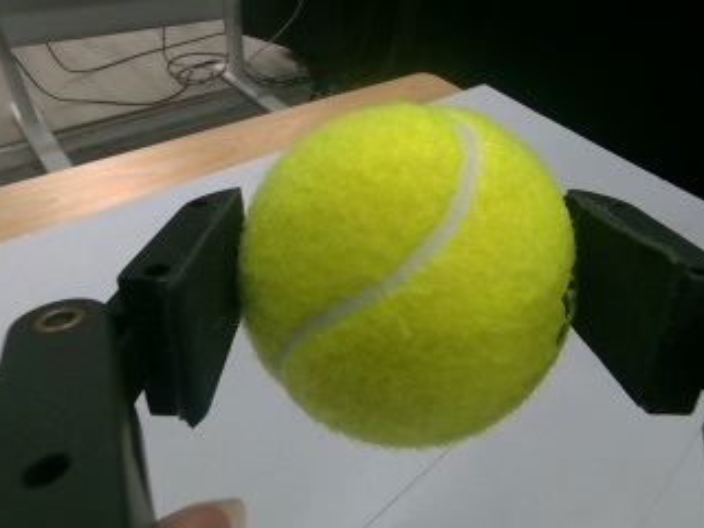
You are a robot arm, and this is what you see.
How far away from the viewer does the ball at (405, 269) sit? The ball at (405, 269) sits about 8 cm away.
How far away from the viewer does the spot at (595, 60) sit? The spot at (595, 60) sits about 102 cm away.
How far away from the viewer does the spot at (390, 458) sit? The spot at (390, 458) sits about 25 cm away.
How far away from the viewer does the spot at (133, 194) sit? The spot at (133, 194) sits about 43 cm away.
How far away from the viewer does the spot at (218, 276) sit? The spot at (218, 276) sits about 9 cm away.
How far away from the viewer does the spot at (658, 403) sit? The spot at (658, 403) sits about 8 cm away.
